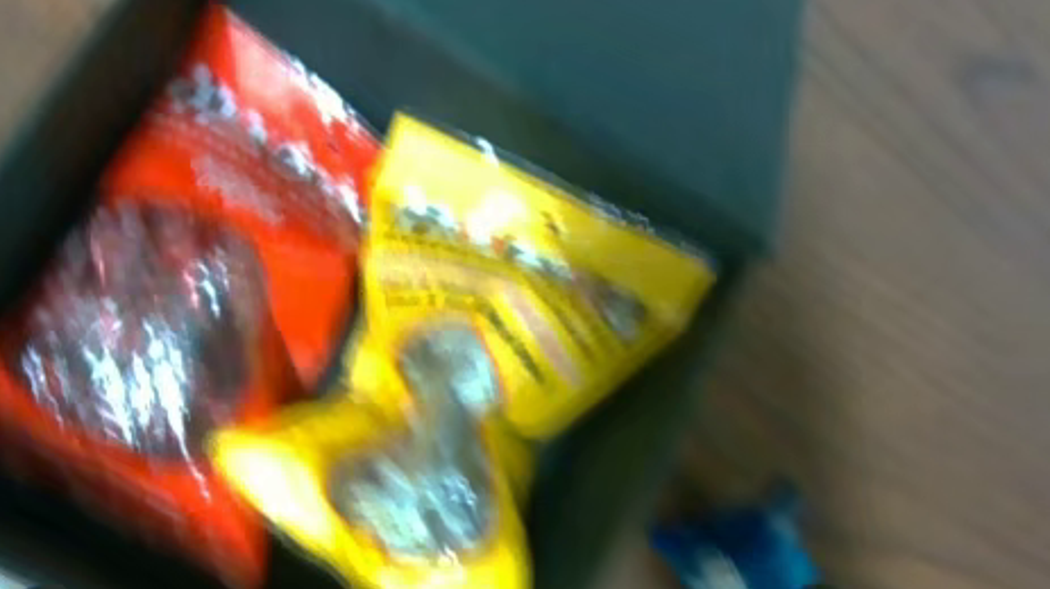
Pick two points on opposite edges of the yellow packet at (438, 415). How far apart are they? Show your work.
Physical size ≈ 13.9 cm
Edges: (352, 588), (553, 187)
Size in pixels = √((553 − 352)² + (588 − 187)²) = 449 px
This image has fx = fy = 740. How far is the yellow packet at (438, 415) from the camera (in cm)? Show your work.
Depth = focal length × physical size ÷ size in pixels = 740 × 13.9 ÷ 449 = 22.9 cm
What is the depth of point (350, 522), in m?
0.21
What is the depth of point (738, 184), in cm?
22.8
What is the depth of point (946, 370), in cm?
34.1
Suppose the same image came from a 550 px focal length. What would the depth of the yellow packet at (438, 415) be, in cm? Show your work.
Depth = focal length × physical size ÷ size in pixels = 550 × 13.9 ÷ 449 = 17.0 cm
